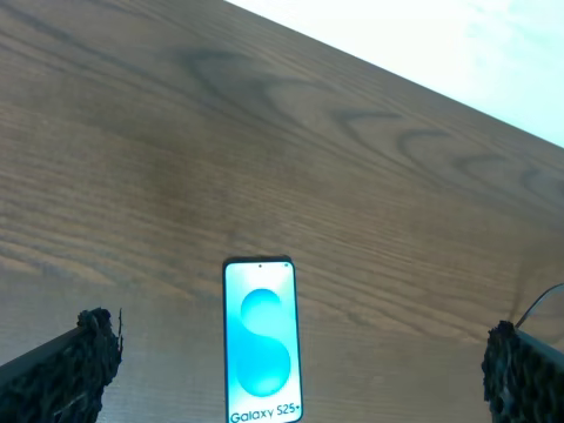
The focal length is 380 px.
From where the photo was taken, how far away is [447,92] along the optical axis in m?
0.55

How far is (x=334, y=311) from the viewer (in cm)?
41.6

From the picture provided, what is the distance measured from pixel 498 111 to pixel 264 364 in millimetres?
510

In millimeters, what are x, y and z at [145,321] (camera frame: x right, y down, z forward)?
(-124, 100, 352)

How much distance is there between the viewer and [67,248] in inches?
13.56

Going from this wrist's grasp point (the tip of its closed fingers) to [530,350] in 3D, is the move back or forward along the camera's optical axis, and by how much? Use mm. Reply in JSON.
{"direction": "back", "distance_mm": 19}

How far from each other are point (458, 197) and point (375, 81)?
0.20 metres

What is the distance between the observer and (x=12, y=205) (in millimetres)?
339

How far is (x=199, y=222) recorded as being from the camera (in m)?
0.39

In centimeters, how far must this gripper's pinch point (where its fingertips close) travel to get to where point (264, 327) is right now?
29.6

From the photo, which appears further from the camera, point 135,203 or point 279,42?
point 279,42

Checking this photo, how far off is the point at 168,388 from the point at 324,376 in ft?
0.51

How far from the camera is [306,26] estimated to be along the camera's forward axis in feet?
1.57

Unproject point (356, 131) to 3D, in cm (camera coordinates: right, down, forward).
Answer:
(9.6, -10.3, 48.5)

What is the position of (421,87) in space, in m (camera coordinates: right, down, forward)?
(0.203, -0.180, 0.544)

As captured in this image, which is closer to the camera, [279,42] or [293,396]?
[293,396]

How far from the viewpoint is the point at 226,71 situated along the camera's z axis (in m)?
0.44

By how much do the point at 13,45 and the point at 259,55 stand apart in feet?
0.80

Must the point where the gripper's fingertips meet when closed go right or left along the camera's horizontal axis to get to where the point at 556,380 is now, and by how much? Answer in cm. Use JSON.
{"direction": "right", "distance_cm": 4.8}

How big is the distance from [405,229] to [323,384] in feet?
0.69

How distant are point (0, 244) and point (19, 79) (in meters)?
0.15

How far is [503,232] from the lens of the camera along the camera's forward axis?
537mm

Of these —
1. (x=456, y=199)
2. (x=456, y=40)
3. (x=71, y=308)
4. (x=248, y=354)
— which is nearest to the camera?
(x=71, y=308)

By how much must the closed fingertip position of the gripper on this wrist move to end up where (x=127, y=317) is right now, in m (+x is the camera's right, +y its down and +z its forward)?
(-0.142, 0.061, 0.253)

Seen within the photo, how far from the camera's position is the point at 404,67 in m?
0.52

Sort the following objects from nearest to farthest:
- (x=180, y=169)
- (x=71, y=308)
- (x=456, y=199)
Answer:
(x=71, y=308)
(x=180, y=169)
(x=456, y=199)

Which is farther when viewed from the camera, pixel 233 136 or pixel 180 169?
pixel 233 136
